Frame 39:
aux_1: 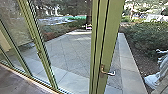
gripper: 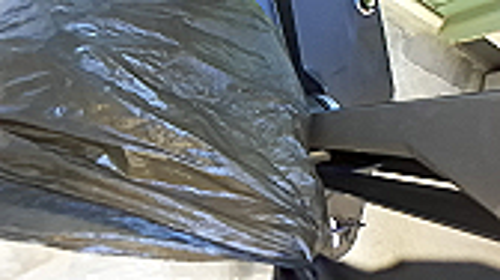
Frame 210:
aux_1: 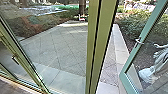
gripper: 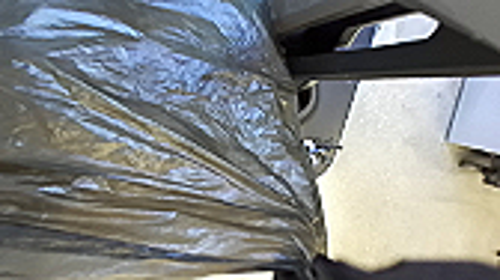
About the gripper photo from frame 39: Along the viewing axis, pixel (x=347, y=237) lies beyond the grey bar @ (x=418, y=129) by 14.5 inches.
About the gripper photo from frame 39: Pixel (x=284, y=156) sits 5.9 inches from the camera.
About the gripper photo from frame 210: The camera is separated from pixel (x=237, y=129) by 5.6 inches.
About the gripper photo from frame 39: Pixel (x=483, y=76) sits 48.9 inches from the camera.
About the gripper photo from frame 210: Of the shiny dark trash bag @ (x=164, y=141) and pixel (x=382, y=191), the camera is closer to the shiny dark trash bag @ (x=164, y=141).
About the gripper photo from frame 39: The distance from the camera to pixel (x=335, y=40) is 20.4 inches.
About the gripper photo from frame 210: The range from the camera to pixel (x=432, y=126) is 48.7 inches.
